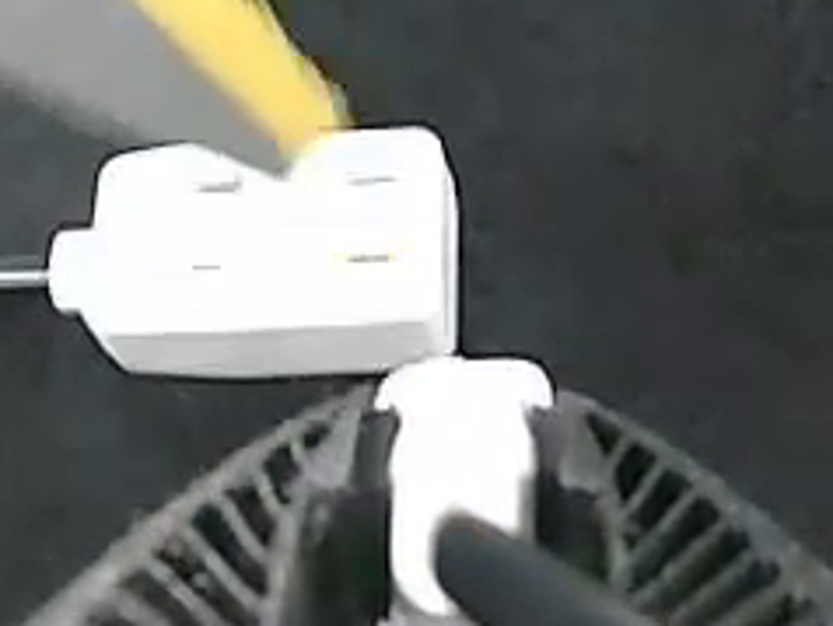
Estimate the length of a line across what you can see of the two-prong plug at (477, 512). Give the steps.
True span ≈ 1.1 cm
Endpoints: (390, 512), (533, 512)
Span in pixels = 533 - 390 = 143 px
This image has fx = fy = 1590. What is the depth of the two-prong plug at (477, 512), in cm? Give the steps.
Distance from the camera = focal length × true span / span in pixels = 1590 × 1.1 / 143 = 12.2 cm
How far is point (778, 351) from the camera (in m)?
0.220
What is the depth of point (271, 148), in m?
0.168
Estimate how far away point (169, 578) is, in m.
0.106
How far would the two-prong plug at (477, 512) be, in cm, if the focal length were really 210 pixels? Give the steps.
Distance from the camera = focal length × true span / span in pixels = 210 × 1.1 / 143 = 1.6 cm
